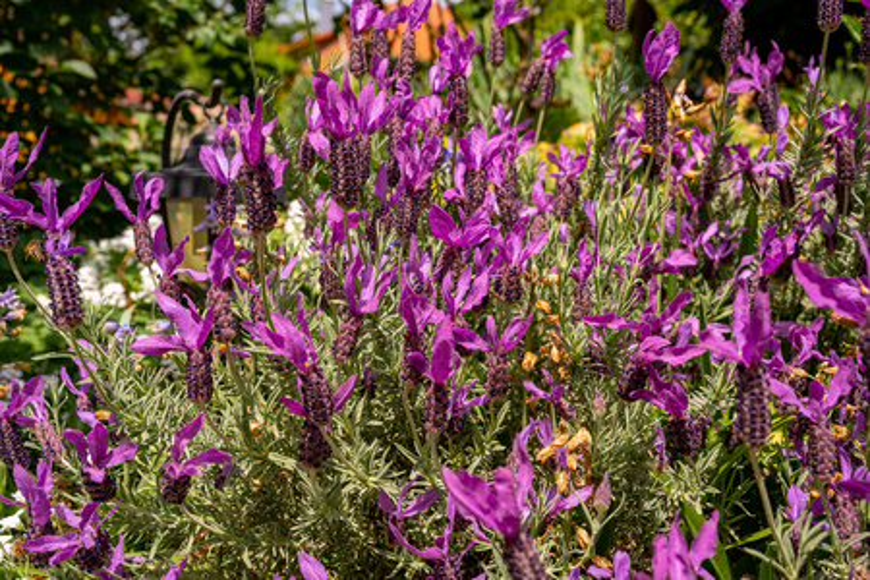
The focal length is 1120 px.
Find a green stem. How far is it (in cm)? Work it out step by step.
Location: (263, 279)
Edges: (258, 234), (269, 325)
Size in the image = sqrt((269 - 258)**2 + (325 - 234)**2) = 92 px
True size ~ 3.7 cm
Depth = focal length * true size / size in the image = 1120 * 3.7 / 92 = 45.0 cm
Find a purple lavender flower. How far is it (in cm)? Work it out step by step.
Location: (747, 364)
Edges: (741, 281), (753, 447)
Size in the image = sqrt((753 - 741)**2 + (447 - 281)**2) = 166 px
True size ~ 5.4 cm
Depth = focal length * true size / size in the image = 1120 * 5.4 / 166 = 36.4 cm
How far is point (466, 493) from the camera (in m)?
0.306
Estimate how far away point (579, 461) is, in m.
0.497
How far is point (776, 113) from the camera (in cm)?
66.7
